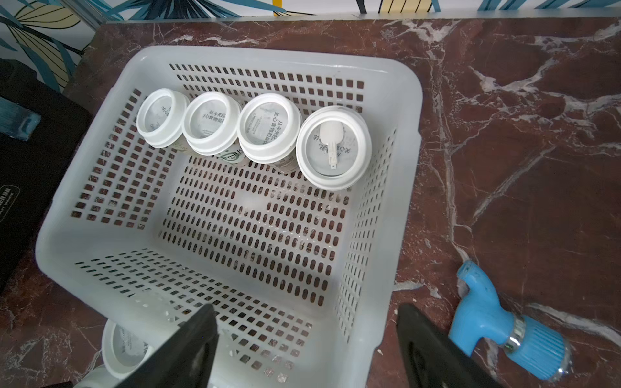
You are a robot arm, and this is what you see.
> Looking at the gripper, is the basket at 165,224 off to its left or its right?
left
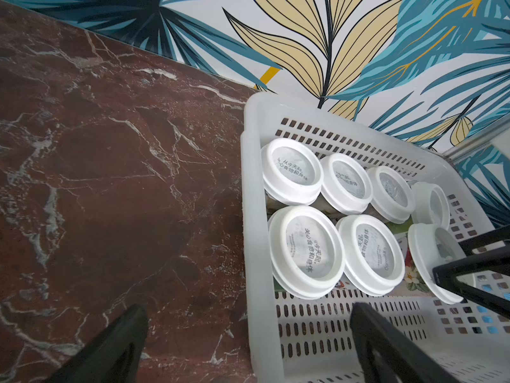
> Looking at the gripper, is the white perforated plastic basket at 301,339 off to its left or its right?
right
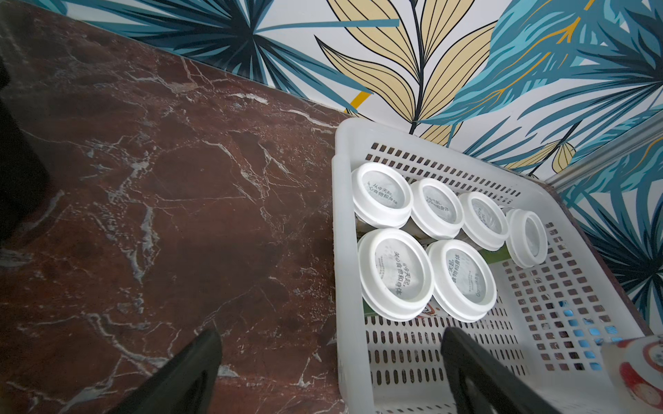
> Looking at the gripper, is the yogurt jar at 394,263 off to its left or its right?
right
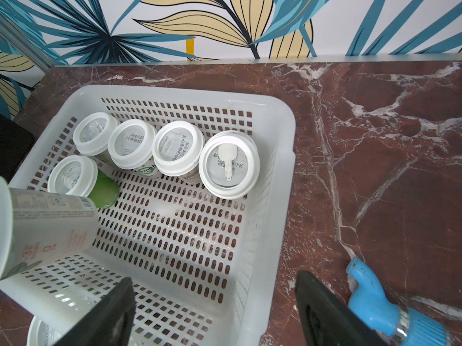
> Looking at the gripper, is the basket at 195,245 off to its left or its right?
left
